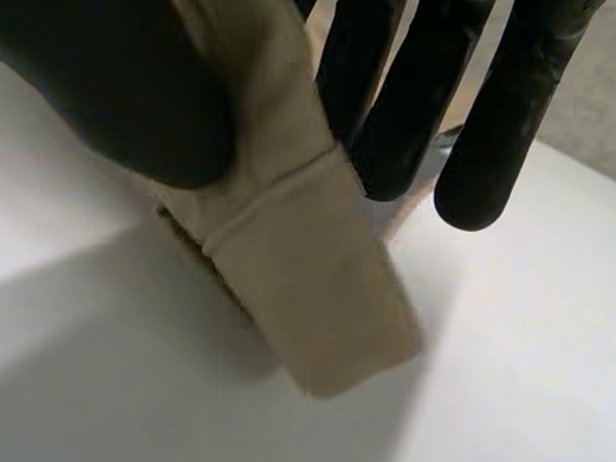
(1) Work out how far point (511, 280) is from point (447, 437).
Options: 54 mm | 112 mm
Solution: 112 mm
(2) Work out how far point (508, 143) is from point (4, 235).
Options: 57 mm | 114 mm
Solution: 114 mm
(3) Work out how far point (364, 6) is from point (411, 235).
Options: 41 mm | 80 mm | 57 mm | 113 mm
Solution: 113 mm
(4) depth check: point (411, 235) beyond point (508, 143)?
Options: Yes | No
Solution: Yes
(5) i need the depth for point (364, 6)
Options: 351 mm | 130 mm | 577 mm | 213 mm
Solution: 130 mm
